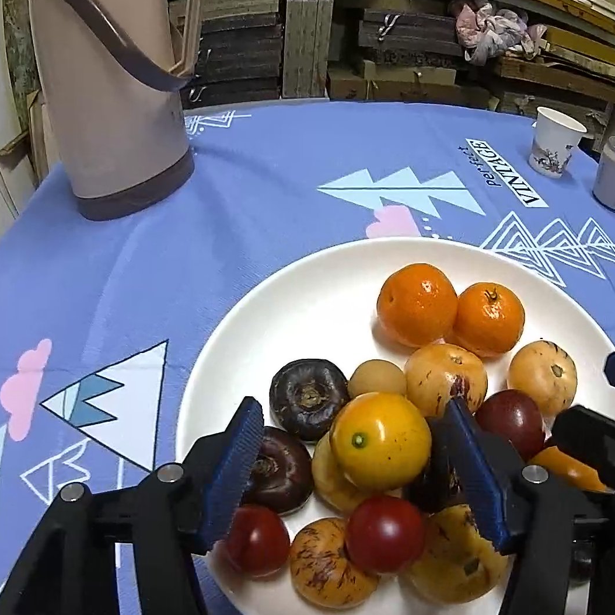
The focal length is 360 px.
- If the only one of the tall beige thermos jug at (111, 72) and the paper cup at (556, 141) left unmoved is the one nearest the lens, is the tall beige thermos jug at (111, 72) left unmoved?
- Yes
- Which direction, left or right, is a sideways-moving arm going if it passes over the paper cup at (556, 141) before the yellow-orange fruit at (381, 440)?
- Left
- With y measured upward from the image's bottom edge, which of the yellow-orange fruit at (381, 440) or the tall beige thermos jug at (111, 72) comes first when sorting by y descending?
- The tall beige thermos jug
- To correct an aim that landed on the yellow-orange fruit at (381, 440) when the paper cup at (556, 141) was the target, which way in the image should it move, left or right?
- Right
- If the camera were focused on the tall beige thermos jug at (111, 72), would switching to the yellow-orange fruit at (381, 440) mean focusing farther away?
- No
- What sign is the tall beige thermos jug at (111, 72)'s horizontal offset from centre if leftward counts as positive, positive or negative?
- Positive
